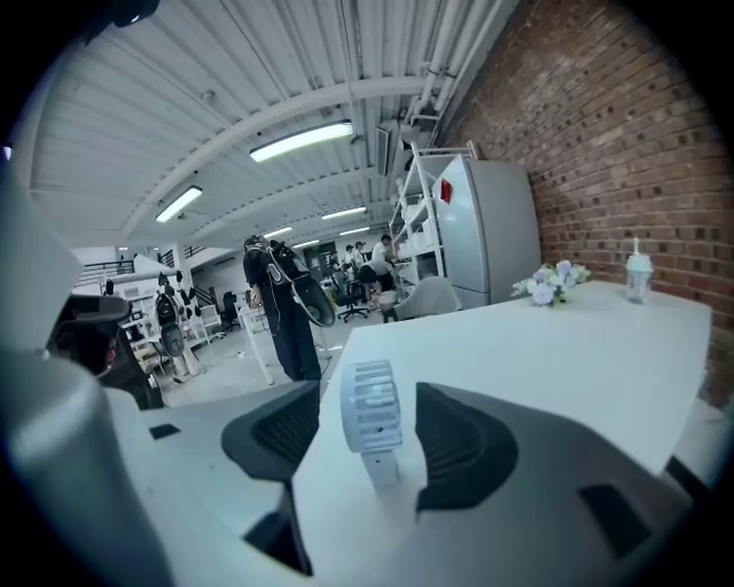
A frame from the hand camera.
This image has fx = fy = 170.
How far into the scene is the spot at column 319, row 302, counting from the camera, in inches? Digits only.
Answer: 56.9
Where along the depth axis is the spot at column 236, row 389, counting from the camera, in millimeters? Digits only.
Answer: 1463
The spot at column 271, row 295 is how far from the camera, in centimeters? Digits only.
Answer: 130.1
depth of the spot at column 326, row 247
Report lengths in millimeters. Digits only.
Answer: 4428
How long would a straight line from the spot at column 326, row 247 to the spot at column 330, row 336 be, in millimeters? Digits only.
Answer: 2695
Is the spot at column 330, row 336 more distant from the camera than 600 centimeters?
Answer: Nope.
